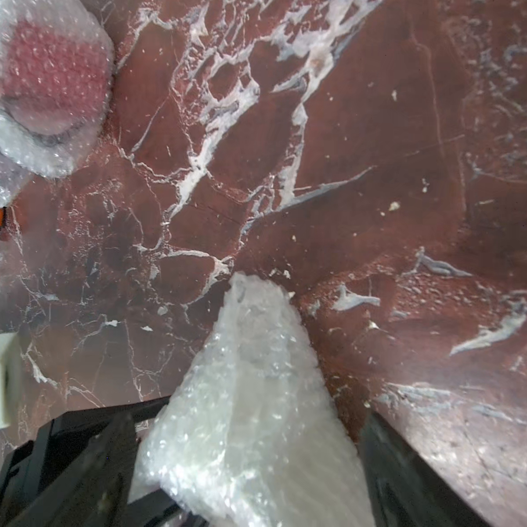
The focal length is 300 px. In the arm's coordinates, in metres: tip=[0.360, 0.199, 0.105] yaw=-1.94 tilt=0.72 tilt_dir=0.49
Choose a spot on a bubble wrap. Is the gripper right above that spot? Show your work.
Bubble wrap: pixel (3, 103)
Spot straight below the gripper: (295, 387)
Error right in the picture: about -0.208 m
Error up in the picture: about 0.150 m
Picture right, in the arm's axes = (cos(yaw), sin(yaw)) = (cos(-1.94), sin(-1.94)) = (-0.361, -0.933)
Picture up, in the arm's axes = (-sin(yaw), cos(yaw)) = (0.933, -0.361)
Move = error right * picture right + error up * picture up = -0.208 * (-0.361, -0.933) + 0.150 * (0.933, -0.361) = (0.215, 0.140) m
Target = tip + move = (0.360, 0.199) + (0.215, 0.140) = (0.575, 0.339) m
Length of the move = sqrt(0.215^2 + 0.140^2) = 0.257 m
Lined up (within 0.02 m)? 0.257 >= 0.02, so no
